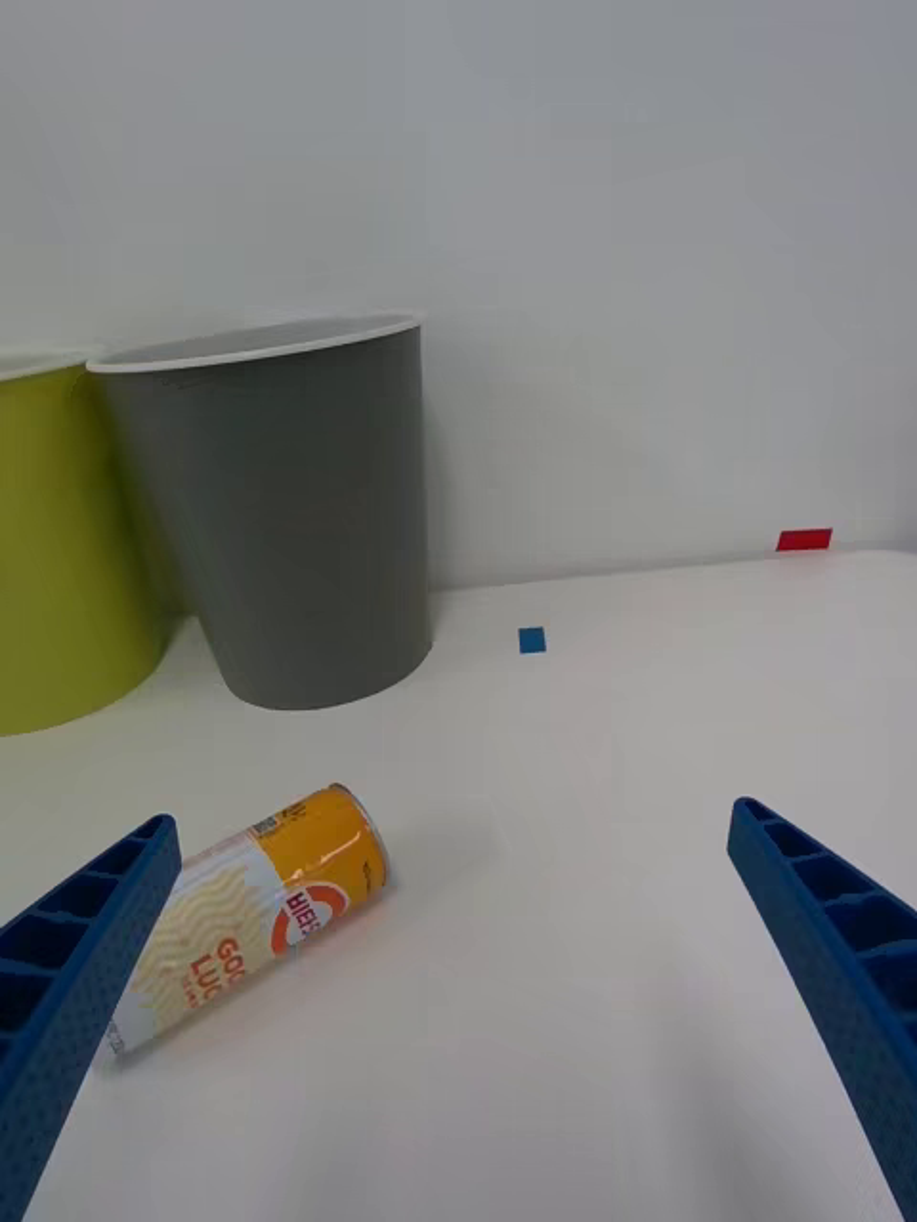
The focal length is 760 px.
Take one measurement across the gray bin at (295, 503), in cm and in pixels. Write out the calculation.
Physical size ≈ 27.8 cm
Edge pixels: (252, 331), (304, 708)
Size in pixels = √((304 - 252)² + (708 - 331)²) = 381 px
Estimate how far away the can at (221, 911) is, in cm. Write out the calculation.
Physical size ≈ 5.2 cm
Edge pixels: (188, 860), (258, 966)
Size in pixels = √((258 - 188)² + (966 - 860)²) = 127 px
Distance from the camera = focal length × physical size / size in pixels = 760 × 5.2 / 127 = 31.1 cm
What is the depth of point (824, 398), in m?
0.58
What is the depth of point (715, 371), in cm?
57.1
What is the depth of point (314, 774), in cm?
44.0
